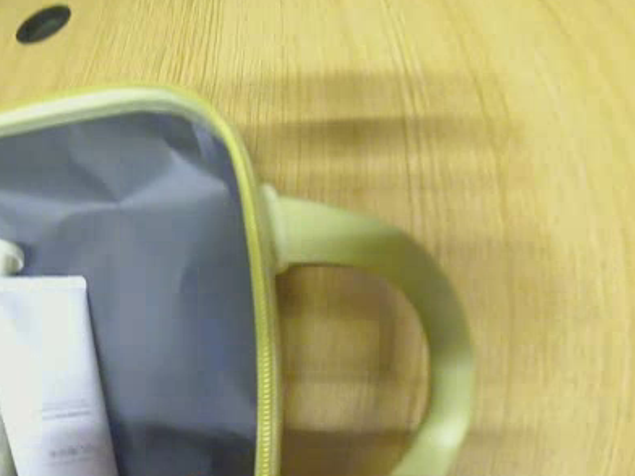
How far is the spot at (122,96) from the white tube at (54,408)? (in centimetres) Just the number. 16.5
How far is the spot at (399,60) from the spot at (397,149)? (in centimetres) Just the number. 7.4
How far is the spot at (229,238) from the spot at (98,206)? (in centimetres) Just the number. 8.1
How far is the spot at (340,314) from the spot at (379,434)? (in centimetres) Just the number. 6.7
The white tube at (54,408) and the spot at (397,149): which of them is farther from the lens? spot at (397,149)
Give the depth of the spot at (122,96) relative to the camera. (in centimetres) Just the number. 22.3
